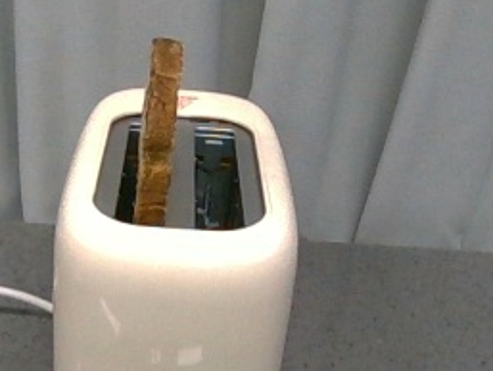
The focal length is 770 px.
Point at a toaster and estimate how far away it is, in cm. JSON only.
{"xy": [171, 316], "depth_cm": 37.7}
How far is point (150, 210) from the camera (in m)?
0.381
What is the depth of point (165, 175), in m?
0.373
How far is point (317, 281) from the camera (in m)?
0.643
